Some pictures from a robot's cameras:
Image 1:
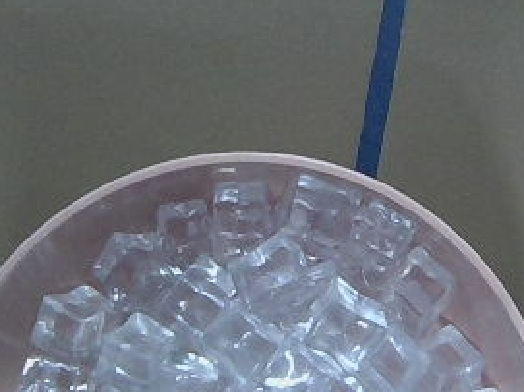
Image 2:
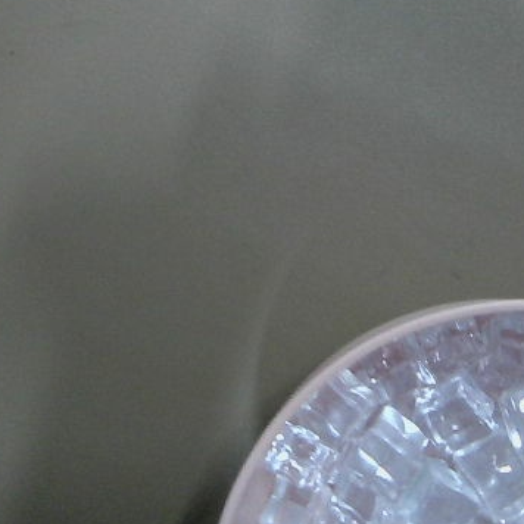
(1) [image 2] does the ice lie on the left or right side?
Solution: right
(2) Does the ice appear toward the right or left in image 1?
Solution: left
